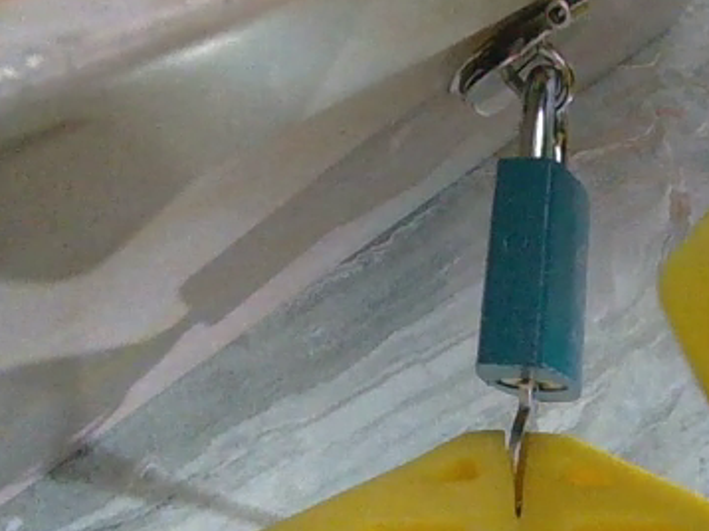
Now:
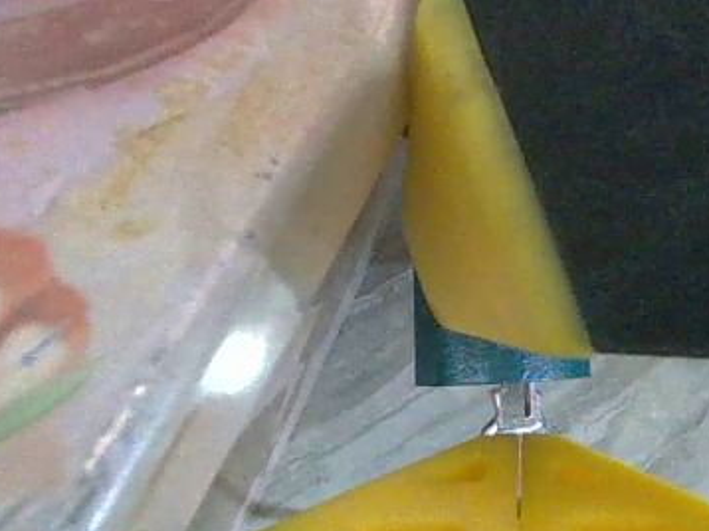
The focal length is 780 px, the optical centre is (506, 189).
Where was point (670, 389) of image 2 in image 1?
[642, 378]
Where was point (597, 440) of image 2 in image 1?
[571, 426]
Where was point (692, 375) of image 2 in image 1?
[663, 367]
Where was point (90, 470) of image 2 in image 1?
moved
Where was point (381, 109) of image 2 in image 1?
moved
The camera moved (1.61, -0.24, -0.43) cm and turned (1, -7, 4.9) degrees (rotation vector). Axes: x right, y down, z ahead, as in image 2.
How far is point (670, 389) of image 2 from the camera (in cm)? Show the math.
Same point in image 1: (642, 378)
Lens distortion: small
Corrected for the turn = (642, 378) rotated by (-1, 7, -4.9) degrees = (761, 382)
Parallax in x = 761 − 670 = 91 px
Pixels from centre = 761 − 506 = 255 px
Depth = (focal length × move right − pixels from centre × move ahead) / parallax = (780 × 1.61 − 255 × (-0.43)) / 91 = (1255.8 − (-109.65)) / 91 = 1365.45 / 91 = 15.0 cm
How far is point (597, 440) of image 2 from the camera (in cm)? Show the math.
Same point in image 1: (571, 426)
Lens distortion: small
Corrected for the turn = (571, 426) rotated by (-1, 7, -4.9) degrees = (690, 435)
Parallax in x = 690 − 597 = 93 px
Pixels from centre = 690 − 506 = 184 px
Depth = (focal length × move right − pixels from centre × move ahead) / parallax = (780 × 1.61 − 184 × (-0.43)) / 93 = (1255.8 − (-79.12)) / 93 = 1334.92 / 93 = 14.4 cm
